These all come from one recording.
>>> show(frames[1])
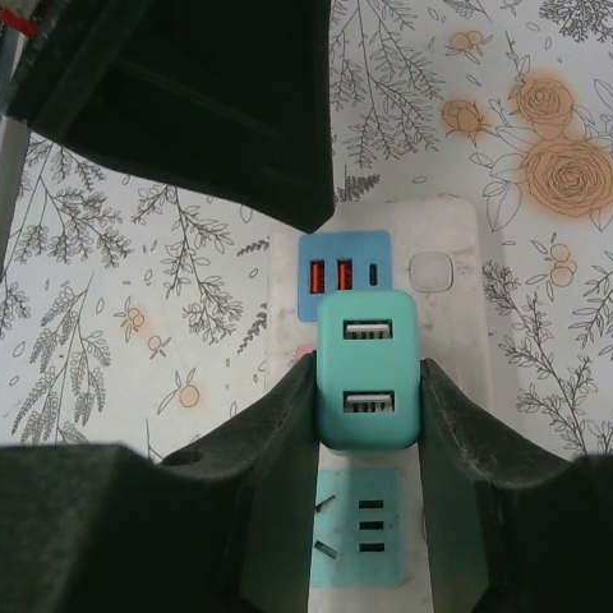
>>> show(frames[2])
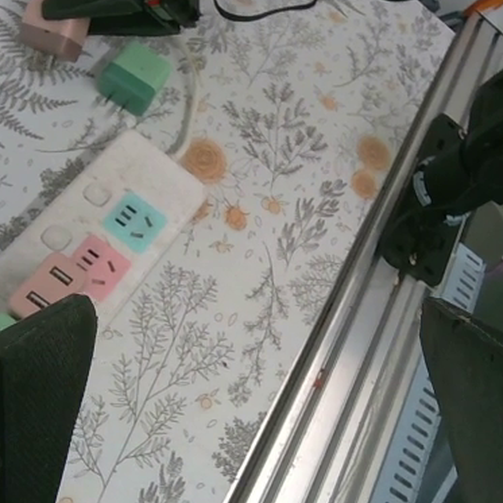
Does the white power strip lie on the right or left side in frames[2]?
left
